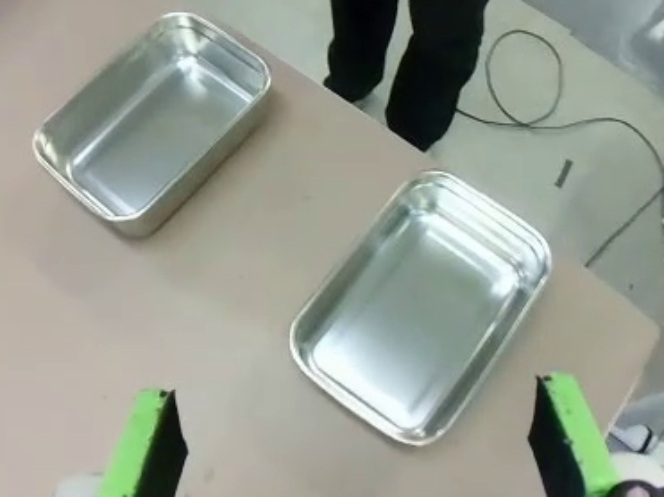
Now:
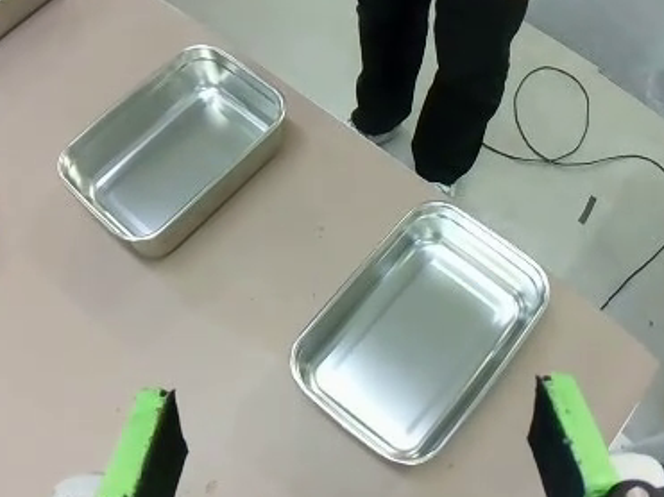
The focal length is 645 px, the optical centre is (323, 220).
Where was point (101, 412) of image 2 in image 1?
[90, 402]
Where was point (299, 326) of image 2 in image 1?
[297, 304]
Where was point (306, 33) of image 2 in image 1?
[274, 0]
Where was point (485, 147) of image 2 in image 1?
[459, 112]
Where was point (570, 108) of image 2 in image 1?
[542, 71]
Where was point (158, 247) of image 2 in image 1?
[142, 226]
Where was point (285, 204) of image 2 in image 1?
[273, 177]
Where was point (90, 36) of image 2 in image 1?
[60, 8]
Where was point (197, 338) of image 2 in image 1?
[188, 321]
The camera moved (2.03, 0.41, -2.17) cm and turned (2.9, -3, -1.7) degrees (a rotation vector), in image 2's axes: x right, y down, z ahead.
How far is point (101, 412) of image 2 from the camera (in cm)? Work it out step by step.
Same point in image 1: (90, 402)
Lens distortion: too large to triangulate
Depth ≈ 48.0 cm
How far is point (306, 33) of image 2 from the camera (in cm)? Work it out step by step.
Same point in image 1: (274, 0)
Lens distortion: too large to triangulate
Depth ≈ 185.9 cm
